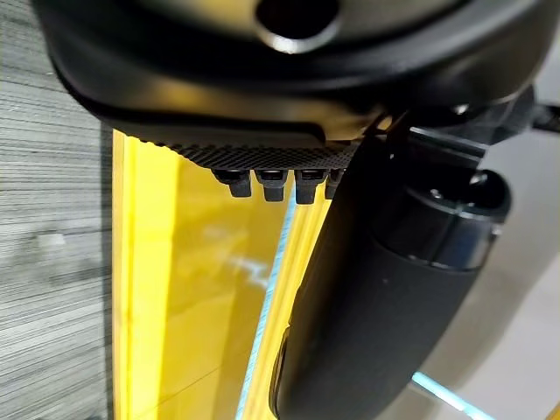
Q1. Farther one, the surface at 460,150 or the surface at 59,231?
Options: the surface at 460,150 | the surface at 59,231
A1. the surface at 59,231

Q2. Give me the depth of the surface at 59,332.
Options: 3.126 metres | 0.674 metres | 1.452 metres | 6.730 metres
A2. 0.674 metres

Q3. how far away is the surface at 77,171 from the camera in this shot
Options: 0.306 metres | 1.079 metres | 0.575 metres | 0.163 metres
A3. 0.575 metres

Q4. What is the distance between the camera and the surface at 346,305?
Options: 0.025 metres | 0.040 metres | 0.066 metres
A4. 0.066 metres

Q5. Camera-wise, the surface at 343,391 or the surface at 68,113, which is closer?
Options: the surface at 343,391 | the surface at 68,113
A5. the surface at 343,391

